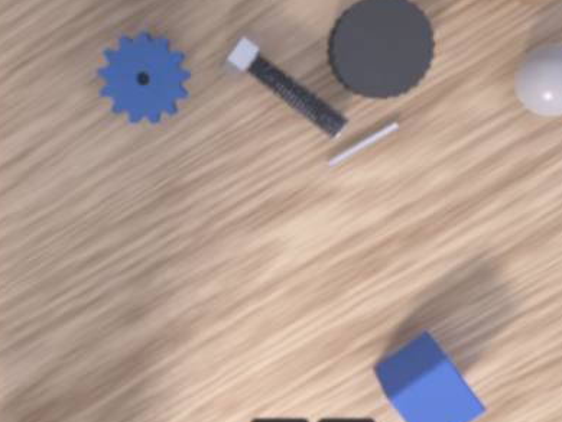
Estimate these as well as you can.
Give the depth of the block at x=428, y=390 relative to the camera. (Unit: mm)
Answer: 372 millimetres.
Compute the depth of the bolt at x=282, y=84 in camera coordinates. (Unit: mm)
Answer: 355 millimetres.
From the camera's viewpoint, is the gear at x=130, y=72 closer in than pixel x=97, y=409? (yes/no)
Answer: Yes.
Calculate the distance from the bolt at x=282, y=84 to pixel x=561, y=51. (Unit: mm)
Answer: 150 millimetres.
